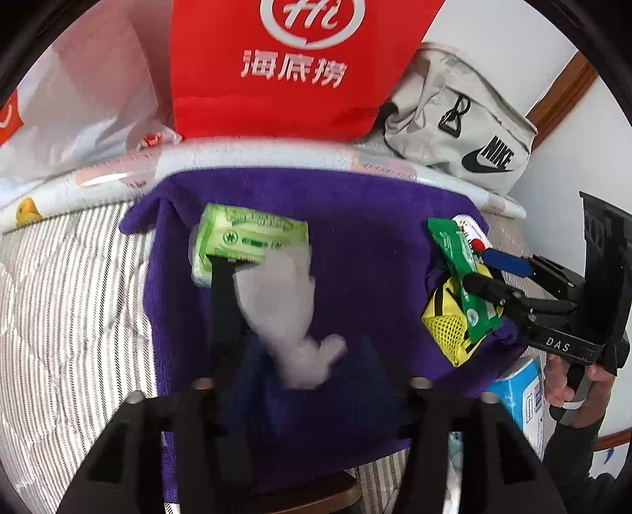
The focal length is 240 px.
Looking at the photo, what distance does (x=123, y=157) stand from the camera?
137 mm

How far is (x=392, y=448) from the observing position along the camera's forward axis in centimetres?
12.0

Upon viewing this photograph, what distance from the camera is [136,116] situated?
0.141 m

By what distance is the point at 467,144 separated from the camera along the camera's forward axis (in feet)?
0.786

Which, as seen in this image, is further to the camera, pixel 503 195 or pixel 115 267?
pixel 503 195

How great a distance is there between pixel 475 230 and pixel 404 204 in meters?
0.106

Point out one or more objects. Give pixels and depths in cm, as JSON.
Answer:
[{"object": "tissue pack", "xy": [245, 241], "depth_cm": 14.9}, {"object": "white tissue", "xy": [284, 312], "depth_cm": 13.2}]

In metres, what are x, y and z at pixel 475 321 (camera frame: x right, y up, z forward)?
(0.150, -0.043, 0.184)

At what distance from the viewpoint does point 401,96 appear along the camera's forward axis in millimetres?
223

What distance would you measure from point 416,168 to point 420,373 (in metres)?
0.210

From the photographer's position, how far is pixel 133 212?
0.135 metres

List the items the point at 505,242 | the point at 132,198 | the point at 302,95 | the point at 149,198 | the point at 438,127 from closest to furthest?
the point at 149,198
the point at 132,198
the point at 302,95
the point at 438,127
the point at 505,242

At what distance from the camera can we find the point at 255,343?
4.16 inches

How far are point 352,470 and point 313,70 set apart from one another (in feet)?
1.101

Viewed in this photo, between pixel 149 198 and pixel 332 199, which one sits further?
pixel 332 199

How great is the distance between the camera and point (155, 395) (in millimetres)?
120

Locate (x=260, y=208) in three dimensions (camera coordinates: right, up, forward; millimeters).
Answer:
(-39, 50, 175)

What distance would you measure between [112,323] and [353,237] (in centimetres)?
20.6
